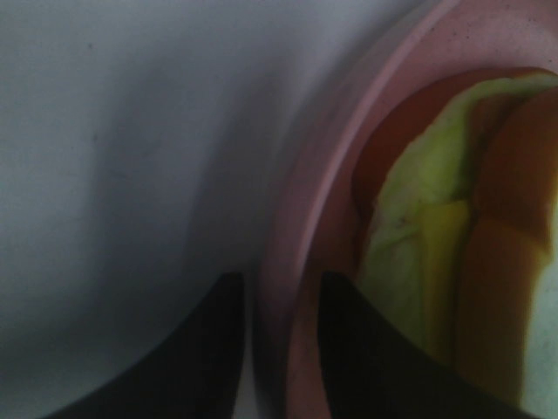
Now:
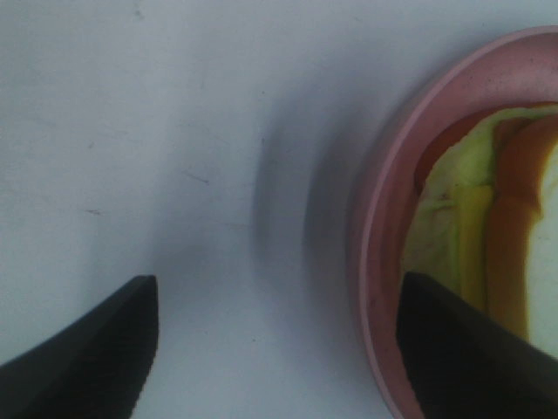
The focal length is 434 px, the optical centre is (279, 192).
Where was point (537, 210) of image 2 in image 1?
[545, 248]
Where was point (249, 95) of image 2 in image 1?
[59, 52]
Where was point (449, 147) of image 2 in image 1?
[406, 142]
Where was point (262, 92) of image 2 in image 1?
[86, 46]
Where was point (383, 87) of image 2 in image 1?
[302, 42]
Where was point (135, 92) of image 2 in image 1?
out of view
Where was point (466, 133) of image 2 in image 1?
[430, 119]
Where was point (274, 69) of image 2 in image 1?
[107, 2]
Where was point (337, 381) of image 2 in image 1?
out of view
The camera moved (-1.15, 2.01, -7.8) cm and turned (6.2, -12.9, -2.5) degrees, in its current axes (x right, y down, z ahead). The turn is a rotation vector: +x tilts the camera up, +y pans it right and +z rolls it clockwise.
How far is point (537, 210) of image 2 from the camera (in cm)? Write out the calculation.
Match in image 1: (545, 248)
Lens distortion: small
With the camera's turn undone = (545, 248) rotated by (-6.2, 12.9, 2.5) degrees = (709, 330)
Disparity in x = 709 - 537 = 172 px
Pixels from centre = 709 - 279 = 430 px
Depth = (focal length · move right - pixels from centre · move ahead) / disparity = (434 · (-1.15) - 430 · (-7.8)) / 172 = (-499.1 - (-3354)) / 172 = 2854.9 / 172 = 16.6 cm
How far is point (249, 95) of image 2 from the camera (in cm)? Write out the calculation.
Match in image 1: (59, 52)
Lens distortion: small
With the camera's turn undone = (59, 52) rotated by (-6.2, 12.9, 2.5) degrees = (180, 105)
Disparity in x = 180 - 249 = -69 px
Pixels from centre = 180 - 279 = -99 px
Depth = (focal length · move right - pixels from centre · move ahead) / disparity = (434 · (-1.15) - (-99) · (-7.8)) / (-69) = (-499.1 - 772.2) / (-69) = -1271.3 / (-69) = 18.4 cm
